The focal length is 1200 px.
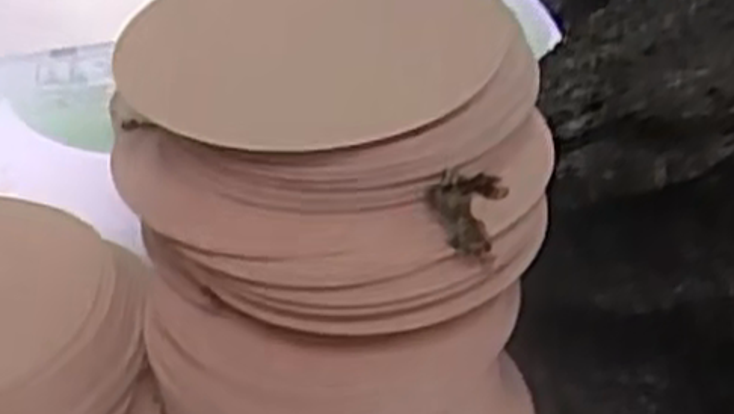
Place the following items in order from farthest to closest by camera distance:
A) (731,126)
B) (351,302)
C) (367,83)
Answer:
1. (367,83)
2. (731,126)
3. (351,302)

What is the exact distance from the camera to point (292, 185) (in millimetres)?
398

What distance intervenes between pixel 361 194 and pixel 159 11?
13.3 cm

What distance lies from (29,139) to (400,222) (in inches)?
11.80

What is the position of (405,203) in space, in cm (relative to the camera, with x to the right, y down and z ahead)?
(1.3, -0.1, 40.6)

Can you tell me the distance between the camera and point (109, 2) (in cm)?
88.1

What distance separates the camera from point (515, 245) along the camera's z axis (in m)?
0.421

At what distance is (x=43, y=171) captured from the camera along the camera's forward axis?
631mm

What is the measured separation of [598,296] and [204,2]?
0.657ft

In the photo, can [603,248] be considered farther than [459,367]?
Yes

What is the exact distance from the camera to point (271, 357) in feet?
1.423

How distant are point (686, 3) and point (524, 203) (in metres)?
0.219

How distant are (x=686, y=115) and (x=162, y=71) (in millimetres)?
205

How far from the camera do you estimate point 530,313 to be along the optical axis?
0.513 metres

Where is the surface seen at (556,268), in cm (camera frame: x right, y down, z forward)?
(7.7, 2.5, 50.0)

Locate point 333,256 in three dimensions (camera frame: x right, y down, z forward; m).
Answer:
(-0.011, 0.016, 0.403)

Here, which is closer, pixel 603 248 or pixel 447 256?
pixel 447 256

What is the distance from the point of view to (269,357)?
0.434 metres

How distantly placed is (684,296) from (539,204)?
91mm

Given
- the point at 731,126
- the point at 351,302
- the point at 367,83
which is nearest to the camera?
the point at 351,302

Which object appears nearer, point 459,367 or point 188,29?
point 459,367

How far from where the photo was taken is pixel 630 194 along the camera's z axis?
475mm

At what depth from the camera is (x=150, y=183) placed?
1.426 feet
